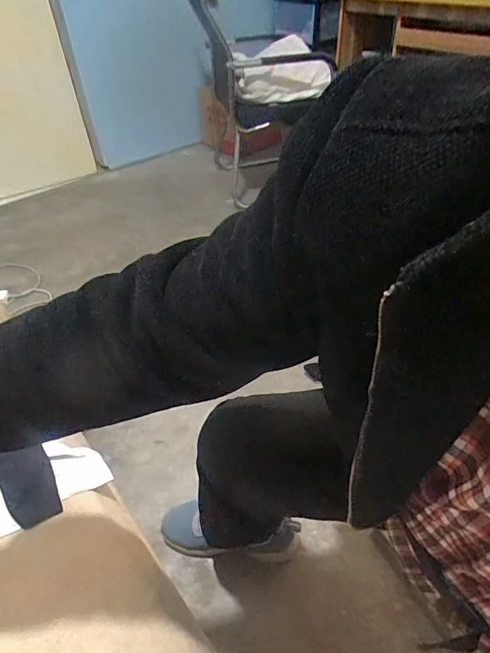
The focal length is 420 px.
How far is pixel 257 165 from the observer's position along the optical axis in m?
2.037

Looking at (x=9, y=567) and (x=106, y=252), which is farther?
(x=106, y=252)

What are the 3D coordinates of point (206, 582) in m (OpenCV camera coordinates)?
(-0.074, 0.497, 0.809)

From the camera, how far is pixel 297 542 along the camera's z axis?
0.847 metres

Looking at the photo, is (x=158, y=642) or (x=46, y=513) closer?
(x=158, y=642)

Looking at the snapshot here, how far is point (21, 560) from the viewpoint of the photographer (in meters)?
0.528

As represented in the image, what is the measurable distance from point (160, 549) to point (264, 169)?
179.5 cm

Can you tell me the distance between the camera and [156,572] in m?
0.533

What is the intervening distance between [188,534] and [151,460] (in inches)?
7.38

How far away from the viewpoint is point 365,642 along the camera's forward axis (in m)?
0.732

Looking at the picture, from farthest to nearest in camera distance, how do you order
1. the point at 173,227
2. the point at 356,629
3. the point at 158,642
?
1. the point at 173,227
2. the point at 356,629
3. the point at 158,642

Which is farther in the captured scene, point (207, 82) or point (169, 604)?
point (207, 82)

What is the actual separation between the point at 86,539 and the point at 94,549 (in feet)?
0.059

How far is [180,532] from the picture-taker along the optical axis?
864 millimetres

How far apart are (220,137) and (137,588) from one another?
203.3cm

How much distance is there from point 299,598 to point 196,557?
8.47 inches

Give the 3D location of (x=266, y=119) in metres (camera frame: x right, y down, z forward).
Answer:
(0.083, -0.786, 1.584)

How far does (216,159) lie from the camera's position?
217.9 centimetres

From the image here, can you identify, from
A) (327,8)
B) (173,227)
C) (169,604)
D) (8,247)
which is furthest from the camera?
(173,227)

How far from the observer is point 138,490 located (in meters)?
0.934

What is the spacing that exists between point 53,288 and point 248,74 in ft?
3.573

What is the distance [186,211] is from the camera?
1.959 m

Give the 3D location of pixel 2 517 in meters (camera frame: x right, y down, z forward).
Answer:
(-0.320, 0.253, 0.552)
